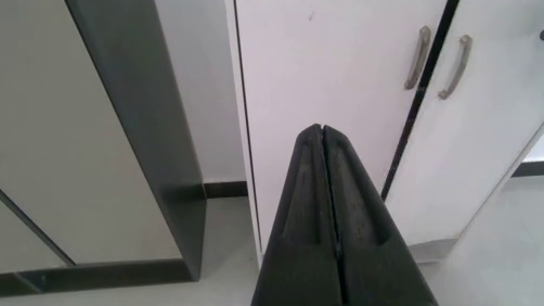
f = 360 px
Estimate the distance from the camera to the cabinet at (327, 72). Tell me briefly. Answer: That's 52.7 centimetres.
Do you think the point at (227, 116) or the point at (68, 170) is closer to the camera? Tell me briefly. Answer: It looks like the point at (68, 170) is nearer.
Looking at this photo, what's the depth of the point at (402, 144)? Tell me briefly. Answer: The camera is 68.1 centimetres from the point at (402, 144).
Identify whichever of the point at (235, 276) and the point at (409, 230) lies farther from the camera. Tell me briefly. Answer: The point at (235, 276), by depth.
